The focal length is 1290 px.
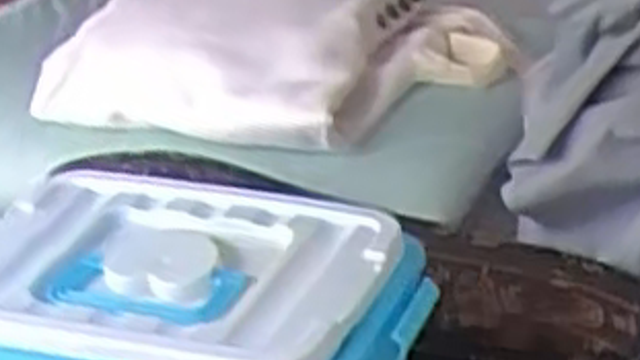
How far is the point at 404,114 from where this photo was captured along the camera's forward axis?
1016 mm

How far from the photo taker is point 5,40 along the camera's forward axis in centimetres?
121.3

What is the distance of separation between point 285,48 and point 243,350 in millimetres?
447

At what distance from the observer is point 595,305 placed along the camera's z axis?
82.7 centimetres

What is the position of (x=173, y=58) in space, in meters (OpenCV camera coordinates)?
(-0.117, -0.097, 1.037)

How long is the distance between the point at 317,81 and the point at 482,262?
0.213 metres

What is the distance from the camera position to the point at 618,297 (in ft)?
2.801

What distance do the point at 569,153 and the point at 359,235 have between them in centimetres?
19.0

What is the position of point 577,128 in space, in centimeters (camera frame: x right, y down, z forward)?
(16.9, -3.4, 84.7)

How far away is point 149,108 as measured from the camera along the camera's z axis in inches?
40.54

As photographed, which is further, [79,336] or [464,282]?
[464,282]

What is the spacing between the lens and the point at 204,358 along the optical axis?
2.076 ft

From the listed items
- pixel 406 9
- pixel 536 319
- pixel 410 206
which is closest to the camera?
pixel 536 319

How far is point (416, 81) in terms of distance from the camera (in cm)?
104.1

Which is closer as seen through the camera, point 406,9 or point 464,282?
point 464,282

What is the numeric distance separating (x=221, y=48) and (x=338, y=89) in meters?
0.115

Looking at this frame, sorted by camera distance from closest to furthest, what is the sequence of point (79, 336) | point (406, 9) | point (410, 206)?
1. point (79, 336)
2. point (410, 206)
3. point (406, 9)

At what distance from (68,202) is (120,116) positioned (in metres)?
0.251

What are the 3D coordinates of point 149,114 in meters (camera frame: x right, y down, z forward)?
(-0.136, -0.052, 1.028)

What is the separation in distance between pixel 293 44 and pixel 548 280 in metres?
0.313

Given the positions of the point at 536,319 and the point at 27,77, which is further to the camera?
the point at 27,77

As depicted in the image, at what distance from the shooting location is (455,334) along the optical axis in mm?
839

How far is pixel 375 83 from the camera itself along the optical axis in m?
1.064
